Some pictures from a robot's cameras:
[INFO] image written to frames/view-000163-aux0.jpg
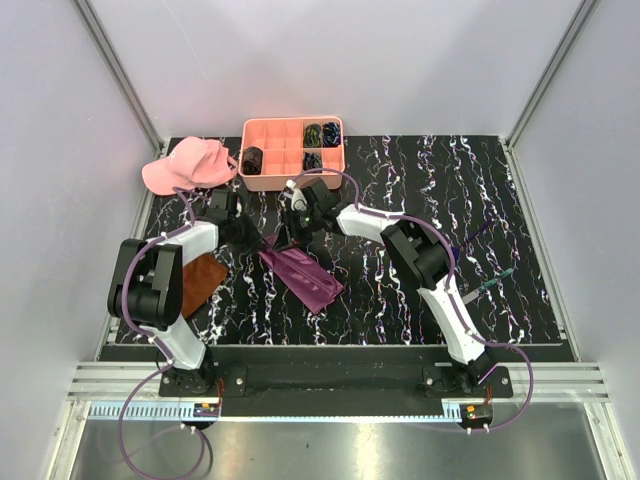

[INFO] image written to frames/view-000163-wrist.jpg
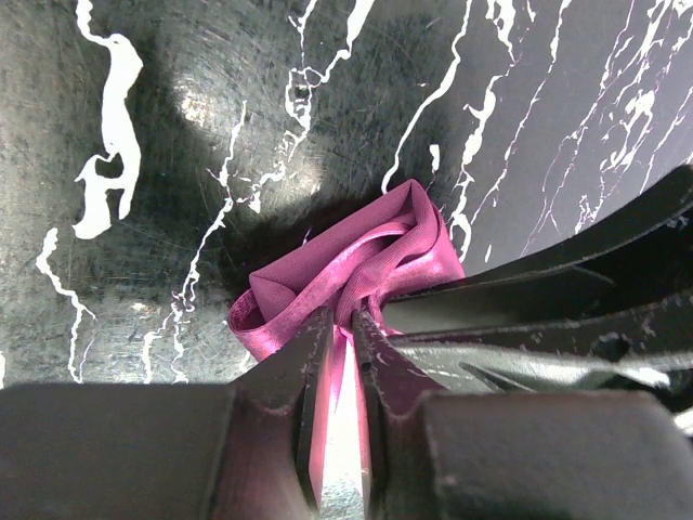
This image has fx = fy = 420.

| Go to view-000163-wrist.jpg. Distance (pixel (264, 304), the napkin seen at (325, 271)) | 2 centimeters |
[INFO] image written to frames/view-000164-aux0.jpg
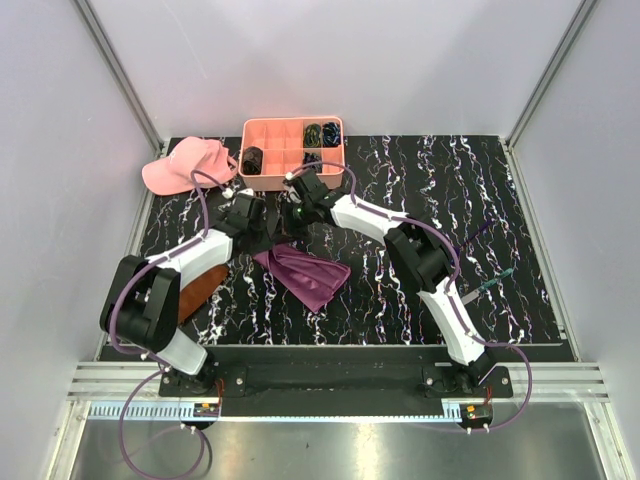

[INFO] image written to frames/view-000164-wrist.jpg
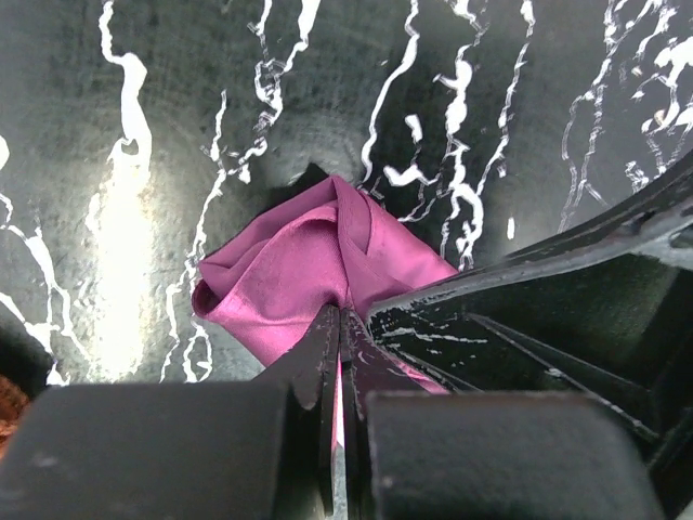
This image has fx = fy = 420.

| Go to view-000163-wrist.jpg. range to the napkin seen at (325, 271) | 14 centimeters |
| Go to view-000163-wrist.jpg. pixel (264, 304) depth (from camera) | 14 centimeters |
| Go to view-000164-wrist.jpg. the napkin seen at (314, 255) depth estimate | 14 centimeters |
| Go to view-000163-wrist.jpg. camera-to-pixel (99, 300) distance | 12 centimeters |
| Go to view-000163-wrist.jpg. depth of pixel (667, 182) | 14 centimeters |
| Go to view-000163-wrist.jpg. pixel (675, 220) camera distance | 13 centimeters |
